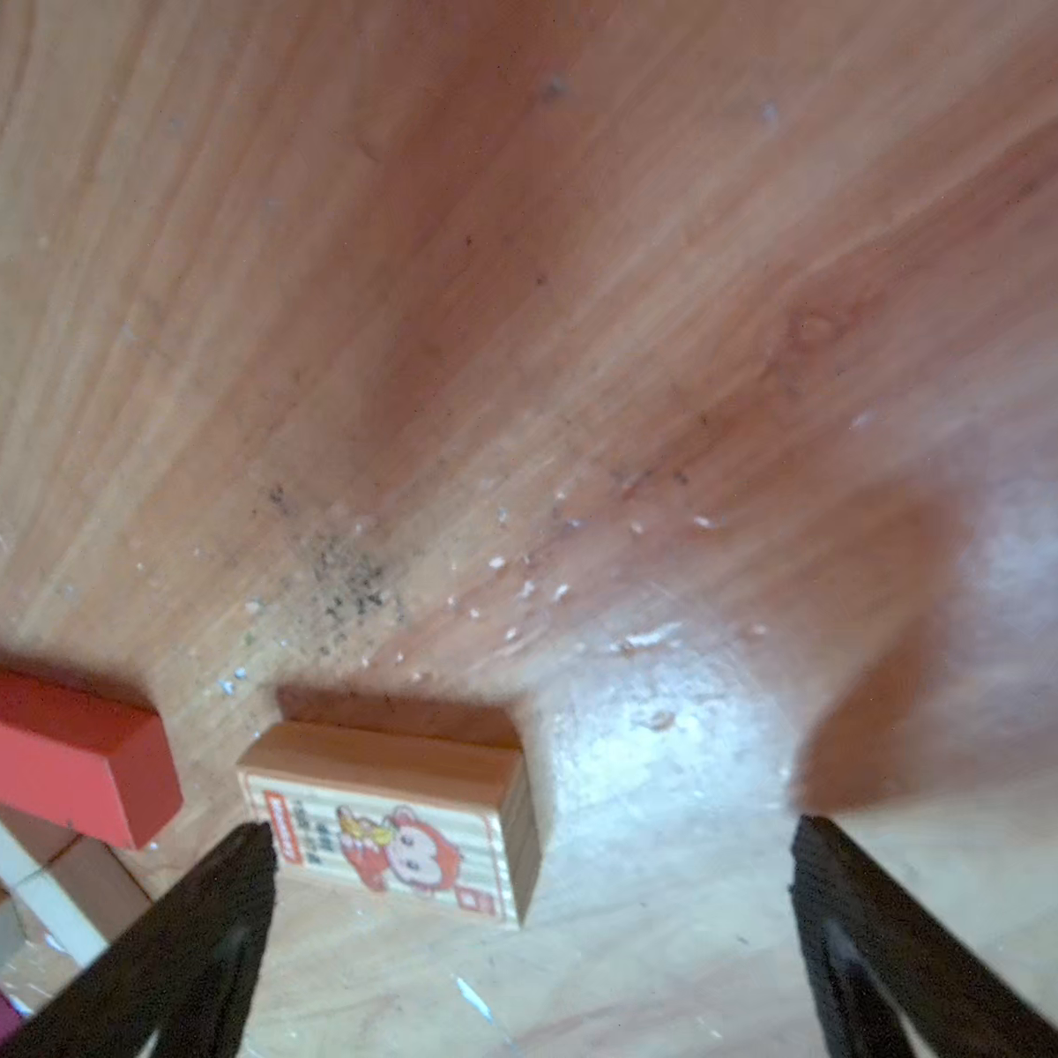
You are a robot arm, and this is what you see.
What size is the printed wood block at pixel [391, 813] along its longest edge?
~2.5 inches.
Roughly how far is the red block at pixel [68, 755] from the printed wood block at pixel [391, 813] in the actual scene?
~3.6 inches.
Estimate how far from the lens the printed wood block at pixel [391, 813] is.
~4.5 inches.
